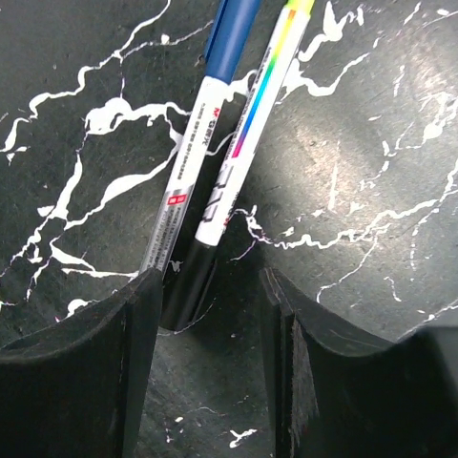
Is the tool tip left of the pen at (183,301)? Yes or no? No
I need to know whether the blue cap is less than 20 cm from the hand's fingertips. Yes or no? Yes
Tell me the distance from the camera to the pen at (183,301). Roughly is fine. Answer in a sentence. In camera coordinates, the pen at (183,301) has a depth of 17 cm.
